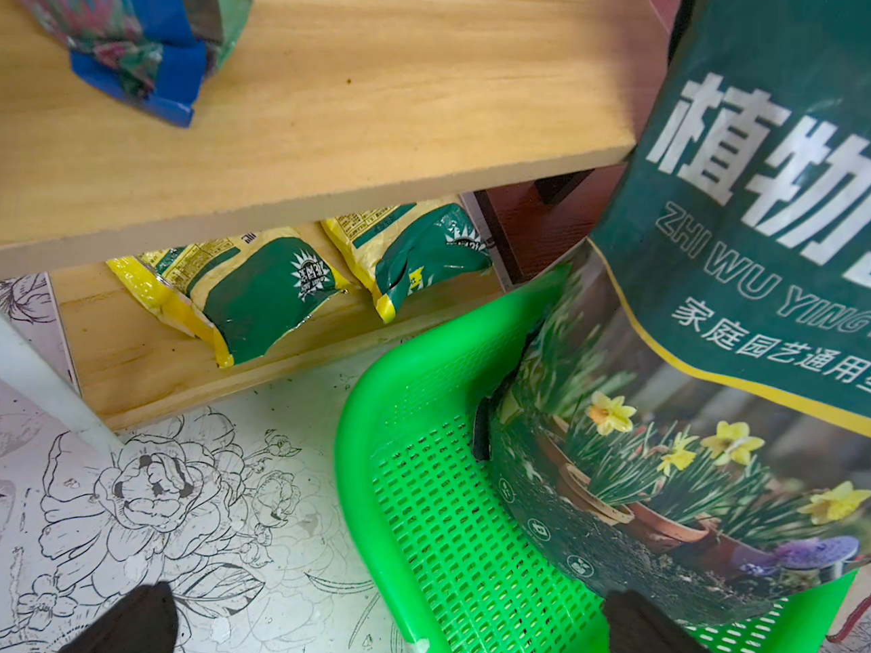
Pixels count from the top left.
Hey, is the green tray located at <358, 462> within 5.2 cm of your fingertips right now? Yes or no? no
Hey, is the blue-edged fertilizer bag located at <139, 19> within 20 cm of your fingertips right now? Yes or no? yes
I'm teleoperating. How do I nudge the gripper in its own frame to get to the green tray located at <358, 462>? 1.5 cm to the left / 5.2 cm down / 11.0 cm forward
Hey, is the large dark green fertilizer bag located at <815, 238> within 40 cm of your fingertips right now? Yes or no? yes
